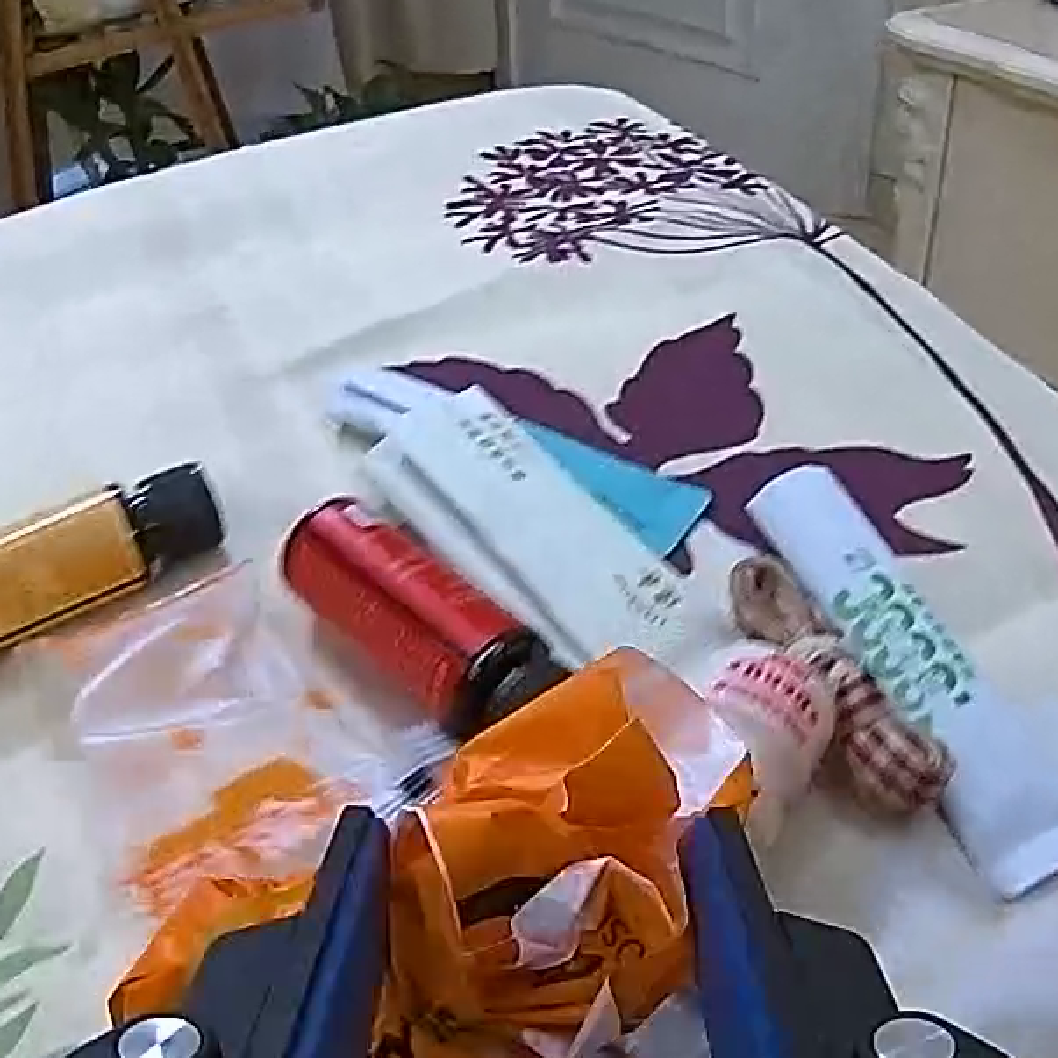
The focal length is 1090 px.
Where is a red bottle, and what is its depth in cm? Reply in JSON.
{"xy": [407, 607], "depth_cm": 18.8}
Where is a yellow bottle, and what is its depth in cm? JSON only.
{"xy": [60, 565], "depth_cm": 20.3}
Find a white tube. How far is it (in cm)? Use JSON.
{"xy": [911, 651], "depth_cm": 19.0}
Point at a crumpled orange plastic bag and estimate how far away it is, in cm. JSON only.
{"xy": [521, 936], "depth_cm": 11.1}
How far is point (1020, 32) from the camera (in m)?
0.871
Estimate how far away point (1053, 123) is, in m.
0.840
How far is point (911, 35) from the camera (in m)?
0.885
